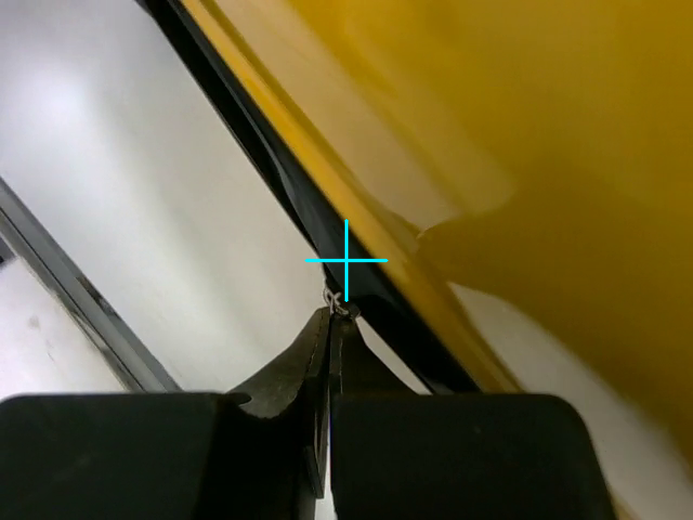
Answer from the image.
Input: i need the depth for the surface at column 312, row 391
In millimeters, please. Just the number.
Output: 81
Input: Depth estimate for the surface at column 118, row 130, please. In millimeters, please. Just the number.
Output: 305
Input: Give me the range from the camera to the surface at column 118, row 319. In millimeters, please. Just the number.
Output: 266
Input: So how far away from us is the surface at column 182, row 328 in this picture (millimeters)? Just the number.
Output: 259
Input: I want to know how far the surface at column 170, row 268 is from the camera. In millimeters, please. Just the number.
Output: 271
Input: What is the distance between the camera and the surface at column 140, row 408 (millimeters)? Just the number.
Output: 33
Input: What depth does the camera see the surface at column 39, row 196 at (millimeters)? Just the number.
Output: 298
